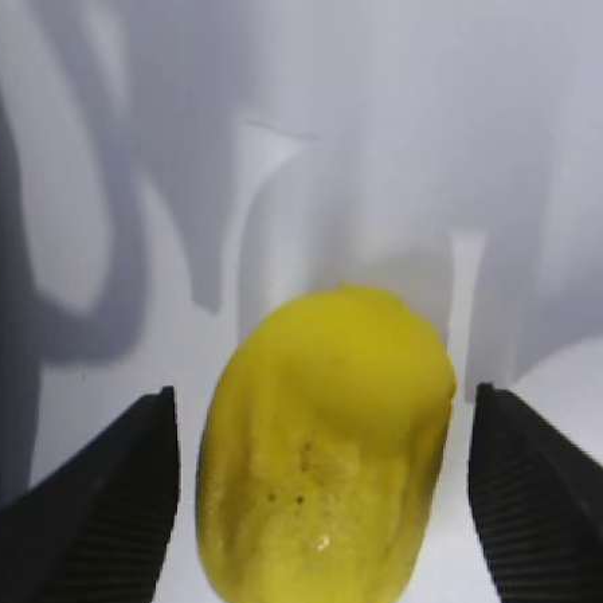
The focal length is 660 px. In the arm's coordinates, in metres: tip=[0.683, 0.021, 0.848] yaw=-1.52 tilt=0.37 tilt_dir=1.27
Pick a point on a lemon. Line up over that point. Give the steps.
Lemon: at (325, 484)
Spot straight below the gripper: (320, 436)
Offset right in the picture: about 0.007 m
Offset up in the picture: about 0.003 m
Picture right, in the arm's axes = (cos(yaw), sin(yaw)) = (cos(-1.52), sin(-1.52)) = (0.051, -0.999)
Picture up, in the arm's axes = (-sin(yaw), cos(yaw)) = (0.999, 0.051)
Move = offset right * picture right + offset up * picture up = 0.007 * (0.051, -0.999) + 0.003 * (0.999, 0.051) = (0.003, -0.007) m
New position = tip + move = (0.683, 0.021) + (0.003, -0.007) = (0.686, 0.014) m
Distance to move = sqrt(0.003^2 + (-0.007)^2) = 0.008 m
Lined up to begin with (within 0.02 m)? 0.008 < 0.02, so yes
